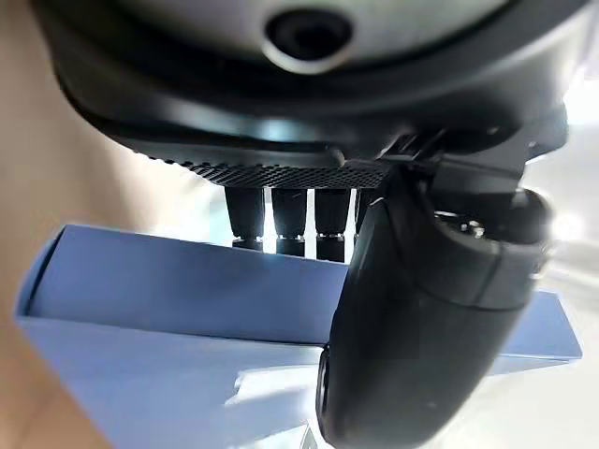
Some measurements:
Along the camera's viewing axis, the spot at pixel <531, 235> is 2.2 inches out.
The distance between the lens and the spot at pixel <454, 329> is 2.4 inches.
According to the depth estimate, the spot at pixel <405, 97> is 2.0 inches from the camera.
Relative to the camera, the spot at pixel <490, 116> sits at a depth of 2.1 inches.
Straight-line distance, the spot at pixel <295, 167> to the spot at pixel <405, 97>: 1.3 inches.
